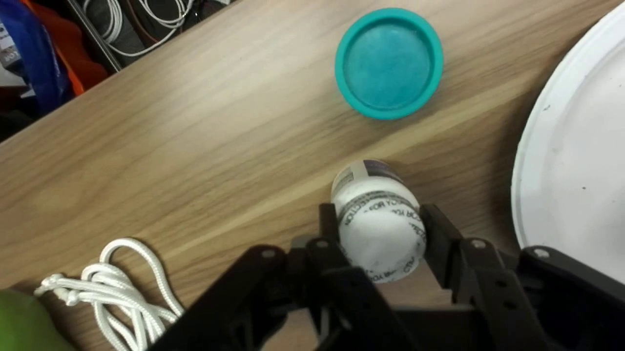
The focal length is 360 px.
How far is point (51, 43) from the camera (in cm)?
97.9
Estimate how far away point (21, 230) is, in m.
0.277
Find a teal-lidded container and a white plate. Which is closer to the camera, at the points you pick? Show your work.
Teal-lidded container: at (389, 52), depth ≈ 17.4 cm
White plate: at (569, 162), depth ≈ 21.9 cm
Compare the depths: 17.4 < 21.9
Closer to the camera: teal-lidded container
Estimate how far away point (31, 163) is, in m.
0.264
